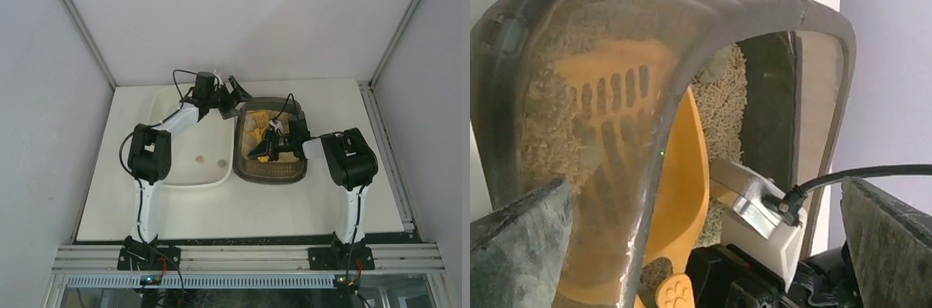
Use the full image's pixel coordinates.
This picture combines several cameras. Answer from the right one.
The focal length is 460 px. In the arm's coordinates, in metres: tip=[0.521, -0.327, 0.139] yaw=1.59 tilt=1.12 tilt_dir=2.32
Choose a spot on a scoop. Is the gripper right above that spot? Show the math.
Scoop: pixel (674, 203)
Spot straight below the gripper: (484, 140)
Error right in the picture ≈ 0.069 m
Error up in the picture ≈ -0.042 m
Picture right, in the arm's axes = (cos(yaw), sin(yaw)) = (cos(1.59), sin(1.59)) = (-0.019, 1.000)
Picture up, in the arm's axes = (-sin(yaw), cos(yaw)) = (-1.000, -0.019)
Move = error right × picture right + error up × picture up = 0.069 × (-0.019, 1.000) + (-0.042) × (-1.000, -0.019) = (0.041, 0.070) m
Goal = tip + move = (0.521, -0.327) + (0.041, 0.070) = (0.562, -0.257) m
Distance to move = √(0.041² + 0.070²) = 0.081 m
Lined up (within 0.02 m)? 0.081 ≥ 0.02, so no
